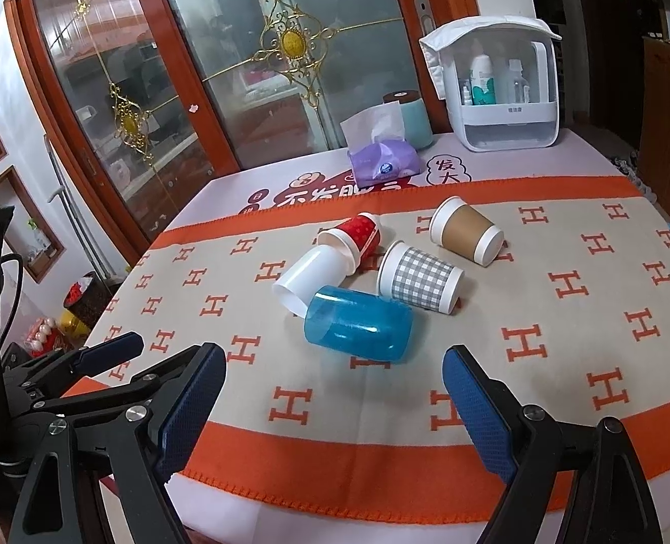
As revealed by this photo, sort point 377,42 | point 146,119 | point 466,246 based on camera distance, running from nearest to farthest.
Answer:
point 466,246 → point 377,42 → point 146,119

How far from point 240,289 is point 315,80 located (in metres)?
0.63

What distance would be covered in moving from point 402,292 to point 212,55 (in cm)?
87.2

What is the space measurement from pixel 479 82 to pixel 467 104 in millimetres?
62

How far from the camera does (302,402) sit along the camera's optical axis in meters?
0.33

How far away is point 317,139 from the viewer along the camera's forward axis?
2.912ft

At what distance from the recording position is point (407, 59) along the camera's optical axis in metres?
0.67

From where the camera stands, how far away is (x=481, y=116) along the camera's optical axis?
21.49 inches

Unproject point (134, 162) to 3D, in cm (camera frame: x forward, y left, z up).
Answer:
(114.4, 92.1, 50.1)

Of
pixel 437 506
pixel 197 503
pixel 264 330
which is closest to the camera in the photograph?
pixel 437 506

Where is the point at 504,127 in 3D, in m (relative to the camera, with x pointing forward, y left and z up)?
(0.573, -0.384, 0.327)

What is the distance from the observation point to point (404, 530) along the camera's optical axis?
19.7 cm

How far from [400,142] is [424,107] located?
0.15m

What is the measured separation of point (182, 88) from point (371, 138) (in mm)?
644

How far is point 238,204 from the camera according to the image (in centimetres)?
76.4

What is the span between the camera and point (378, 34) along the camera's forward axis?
630 mm

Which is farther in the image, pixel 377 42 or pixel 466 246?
pixel 377 42

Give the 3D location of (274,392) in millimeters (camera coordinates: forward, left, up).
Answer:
(345, 72, -143)

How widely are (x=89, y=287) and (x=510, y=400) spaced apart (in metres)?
1.75

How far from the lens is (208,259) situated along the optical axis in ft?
1.98

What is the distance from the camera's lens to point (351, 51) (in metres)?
0.68

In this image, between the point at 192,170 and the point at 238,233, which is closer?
the point at 238,233

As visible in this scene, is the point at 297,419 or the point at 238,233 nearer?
the point at 297,419
